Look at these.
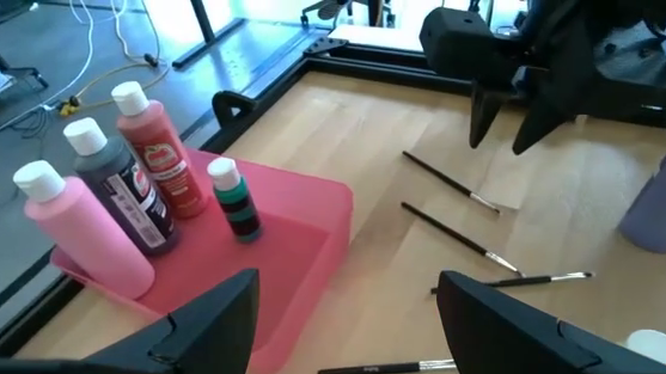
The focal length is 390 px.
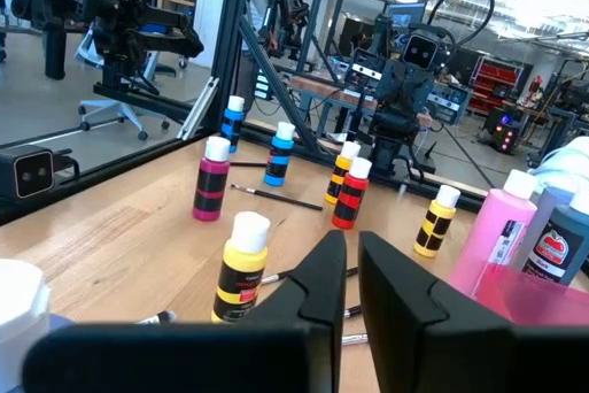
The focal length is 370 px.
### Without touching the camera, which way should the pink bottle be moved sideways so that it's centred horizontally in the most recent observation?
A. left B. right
A. left

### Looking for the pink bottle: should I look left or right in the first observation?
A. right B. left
B. left

